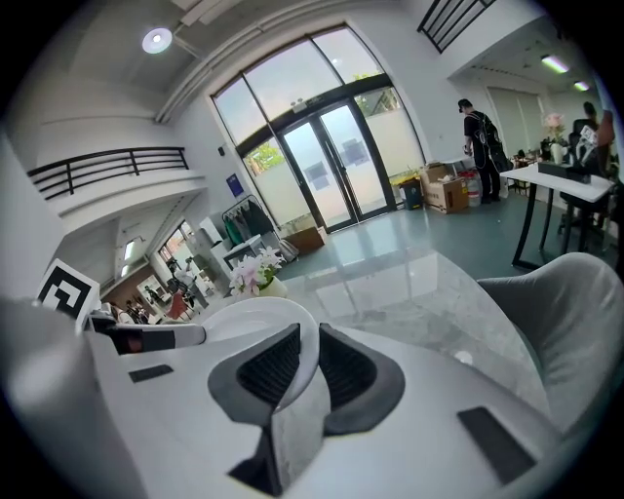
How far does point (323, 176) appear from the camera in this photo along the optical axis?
8.865 ft

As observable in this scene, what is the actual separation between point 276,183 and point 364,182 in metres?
1.796

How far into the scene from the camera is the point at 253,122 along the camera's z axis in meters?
2.343

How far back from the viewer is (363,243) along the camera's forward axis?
85.61 inches

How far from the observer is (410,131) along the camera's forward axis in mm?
2032

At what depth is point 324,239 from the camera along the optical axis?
2832mm

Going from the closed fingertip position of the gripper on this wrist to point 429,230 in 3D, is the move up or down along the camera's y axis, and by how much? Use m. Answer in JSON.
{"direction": "up", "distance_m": 0.341}

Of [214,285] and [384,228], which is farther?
[214,285]

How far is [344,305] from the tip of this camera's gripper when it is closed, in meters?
0.283

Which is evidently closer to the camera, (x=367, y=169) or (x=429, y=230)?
(x=429, y=230)

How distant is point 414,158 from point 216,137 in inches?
158.36

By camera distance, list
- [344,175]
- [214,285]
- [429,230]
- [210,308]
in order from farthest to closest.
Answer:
1. [214,285]
2. [344,175]
3. [429,230]
4. [210,308]

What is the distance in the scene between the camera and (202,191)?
9.264 ft

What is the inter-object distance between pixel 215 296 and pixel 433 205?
535.6 cm

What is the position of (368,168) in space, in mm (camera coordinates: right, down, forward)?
(1083, -1610, 2493)

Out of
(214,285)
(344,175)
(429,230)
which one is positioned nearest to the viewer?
(429,230)

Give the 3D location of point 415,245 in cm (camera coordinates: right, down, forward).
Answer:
(125.5, -8.3, 155.2)

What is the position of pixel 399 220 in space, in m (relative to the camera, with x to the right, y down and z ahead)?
(1.493, -0.533, 2.258)

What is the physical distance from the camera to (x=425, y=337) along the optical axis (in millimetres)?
199

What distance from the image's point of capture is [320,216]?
3025mm

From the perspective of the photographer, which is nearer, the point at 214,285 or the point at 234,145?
the point at 234,145

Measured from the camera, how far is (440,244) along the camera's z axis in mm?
1347

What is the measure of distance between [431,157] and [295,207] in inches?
112.15

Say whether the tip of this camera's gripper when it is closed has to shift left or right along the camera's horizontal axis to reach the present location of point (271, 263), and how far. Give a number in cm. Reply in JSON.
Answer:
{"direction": "left", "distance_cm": 12.4}

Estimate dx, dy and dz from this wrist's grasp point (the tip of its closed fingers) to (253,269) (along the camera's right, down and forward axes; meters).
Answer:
(-0.169, 0.000, 0.318)

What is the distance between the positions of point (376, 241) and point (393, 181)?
4.814ft

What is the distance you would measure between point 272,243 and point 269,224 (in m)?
0.431
